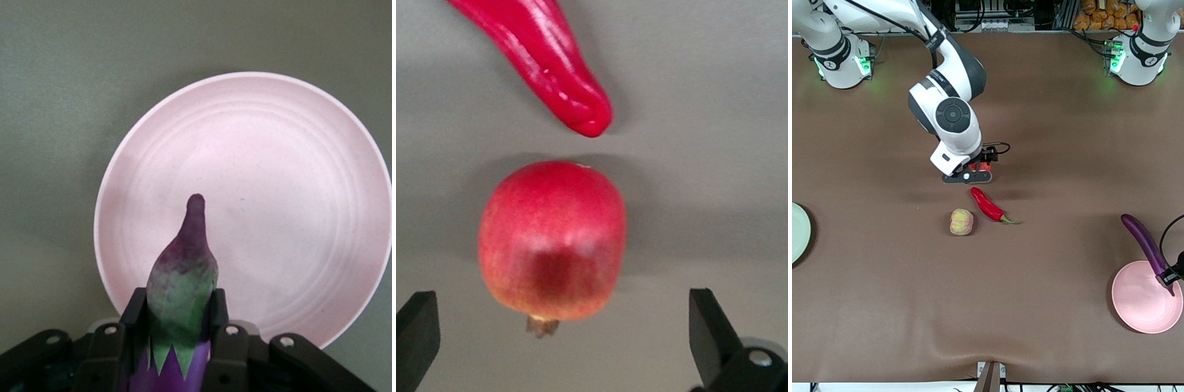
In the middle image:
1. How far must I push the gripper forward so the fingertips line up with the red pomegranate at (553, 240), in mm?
33 mm
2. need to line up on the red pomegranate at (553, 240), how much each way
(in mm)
7 mm left / 11 mm up
